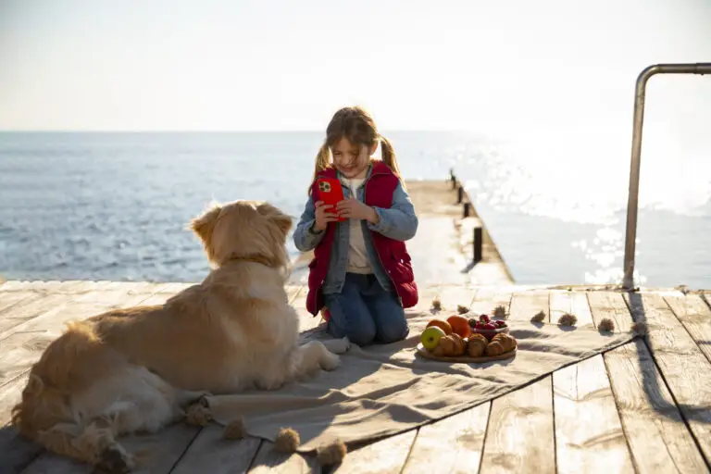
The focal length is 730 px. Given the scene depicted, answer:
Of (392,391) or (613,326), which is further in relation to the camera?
(613,326)

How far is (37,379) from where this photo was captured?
3398 mm

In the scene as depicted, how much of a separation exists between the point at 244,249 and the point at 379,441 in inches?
50.3

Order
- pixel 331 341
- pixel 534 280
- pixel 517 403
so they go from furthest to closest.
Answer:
pixel 534 280
pixel 331 341
pixel 517 403

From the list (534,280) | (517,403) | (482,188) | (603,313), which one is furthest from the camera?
(482,188)

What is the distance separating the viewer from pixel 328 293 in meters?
5.42

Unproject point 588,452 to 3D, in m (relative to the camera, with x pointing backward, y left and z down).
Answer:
(-3.31, -1.06, 0.98)

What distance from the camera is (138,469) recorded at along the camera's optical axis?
125 inches

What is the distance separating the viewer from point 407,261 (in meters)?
5.59

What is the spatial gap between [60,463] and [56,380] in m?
0.37

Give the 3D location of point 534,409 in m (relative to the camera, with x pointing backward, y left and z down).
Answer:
(-3.84, -0.94, 0.91)

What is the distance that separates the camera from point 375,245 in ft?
17.4

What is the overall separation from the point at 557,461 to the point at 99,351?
2.18 m

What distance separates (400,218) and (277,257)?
1.28 m

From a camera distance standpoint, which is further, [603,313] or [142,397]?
[603,313]

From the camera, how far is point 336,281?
5.38 m

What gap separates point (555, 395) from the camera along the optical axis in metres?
4.05

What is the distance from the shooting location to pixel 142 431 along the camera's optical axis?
3.53 m

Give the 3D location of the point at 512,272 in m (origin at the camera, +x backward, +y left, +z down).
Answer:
(-23.59, -5.07, 1.15)

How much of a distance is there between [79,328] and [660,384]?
3217mm

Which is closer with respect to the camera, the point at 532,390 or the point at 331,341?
the point at 532,390

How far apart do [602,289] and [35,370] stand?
17.5 feet

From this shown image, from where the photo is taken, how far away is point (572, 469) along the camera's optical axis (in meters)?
3.13
